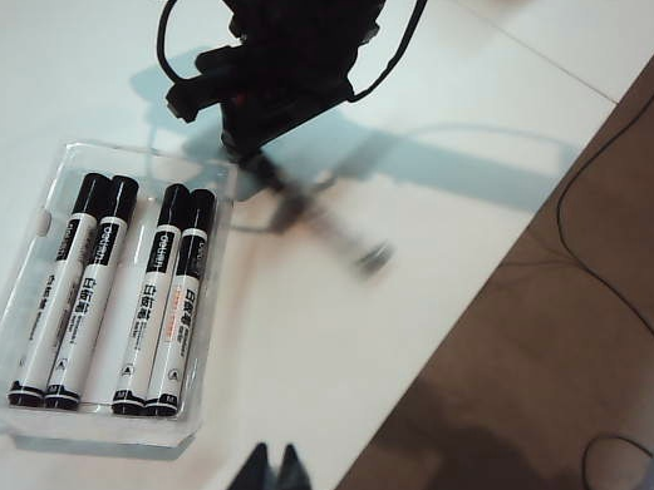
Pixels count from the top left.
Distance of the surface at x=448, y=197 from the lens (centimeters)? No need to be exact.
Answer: 43 cm.
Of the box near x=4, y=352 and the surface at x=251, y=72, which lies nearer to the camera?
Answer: The box near x=4, y=352.
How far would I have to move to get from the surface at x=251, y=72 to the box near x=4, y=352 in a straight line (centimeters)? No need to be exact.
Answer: 20 cm.
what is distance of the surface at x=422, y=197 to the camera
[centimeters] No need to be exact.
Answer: 42 cm.
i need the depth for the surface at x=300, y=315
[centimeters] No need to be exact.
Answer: 35 cm.
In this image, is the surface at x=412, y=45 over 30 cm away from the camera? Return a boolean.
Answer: True
